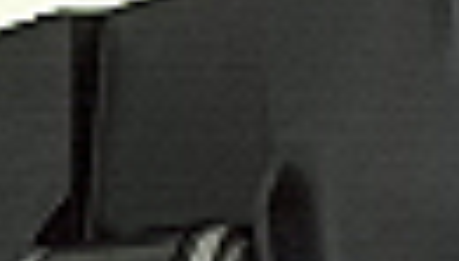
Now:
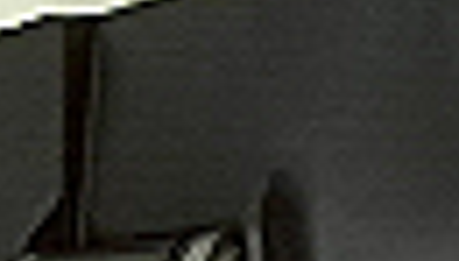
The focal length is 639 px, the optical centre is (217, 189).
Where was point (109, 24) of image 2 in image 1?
[118, 18]
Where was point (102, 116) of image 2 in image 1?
[109, 111]
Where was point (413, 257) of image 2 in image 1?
[420, 251]
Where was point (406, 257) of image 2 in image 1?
[413, 251]
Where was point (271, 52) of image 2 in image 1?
[279, 47]
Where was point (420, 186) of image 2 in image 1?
[427, 180]
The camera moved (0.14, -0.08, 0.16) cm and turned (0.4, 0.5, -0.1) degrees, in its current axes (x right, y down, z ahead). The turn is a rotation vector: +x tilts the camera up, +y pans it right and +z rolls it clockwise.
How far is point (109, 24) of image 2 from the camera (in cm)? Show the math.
Same point in image 1: (118, 18)
Lens distortion: small
With the camera's turn undone = (118, 18) rotated by (-0.4, -0.5, 0.1) degrees = (113, 22)
Parallax in x = 113 - 109 = 4 px, too small to triangulate
Depth ~ 62.1 cm
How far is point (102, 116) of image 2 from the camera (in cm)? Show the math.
Same point in image 1: (109, 111)
Lens distortion: small
With the camera's turn undone = (109, 111) rotated by (-0.4, -0.5, 0.1) degrees = (103, 115)
Parallax in x = 103 - 102 = 1 px, too small to triangulate
Depth ~ 59.5 cm
